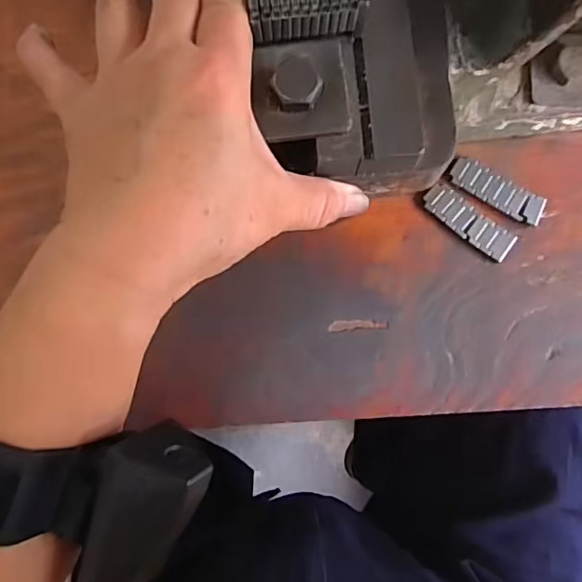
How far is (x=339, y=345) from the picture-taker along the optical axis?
0.293 m

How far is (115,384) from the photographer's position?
0.594 ft

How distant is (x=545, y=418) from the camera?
0.426 meters

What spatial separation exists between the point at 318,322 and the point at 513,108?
0.500 feet

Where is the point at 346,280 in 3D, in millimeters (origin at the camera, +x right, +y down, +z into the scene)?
(31, -5, 300)

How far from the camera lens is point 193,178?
0.571 ft

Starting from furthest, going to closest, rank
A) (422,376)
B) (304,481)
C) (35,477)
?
(304,481) > (422,376) > (35,477)

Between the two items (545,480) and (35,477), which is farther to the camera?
(545,480)

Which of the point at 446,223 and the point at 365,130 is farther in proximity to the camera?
the point at 446,223

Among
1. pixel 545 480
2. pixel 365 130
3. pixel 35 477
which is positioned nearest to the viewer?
pixel 35 477

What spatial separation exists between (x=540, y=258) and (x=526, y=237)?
1.4 cm

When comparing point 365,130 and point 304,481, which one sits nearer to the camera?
point 365,130

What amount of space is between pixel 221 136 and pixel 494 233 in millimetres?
185

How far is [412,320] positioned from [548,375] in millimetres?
78

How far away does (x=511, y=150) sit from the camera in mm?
313

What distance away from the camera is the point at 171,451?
0.588 ft

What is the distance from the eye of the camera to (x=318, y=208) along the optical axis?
0.214 m

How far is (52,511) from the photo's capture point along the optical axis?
18.3 cm

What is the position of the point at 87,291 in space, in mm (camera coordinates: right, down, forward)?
(-65, 0, 166)

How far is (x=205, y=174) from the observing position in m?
0.176

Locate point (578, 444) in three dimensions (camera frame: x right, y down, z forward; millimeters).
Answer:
(224, 120, 420)

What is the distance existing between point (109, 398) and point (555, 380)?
0.233 metres

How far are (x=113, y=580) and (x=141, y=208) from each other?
0.448 feet
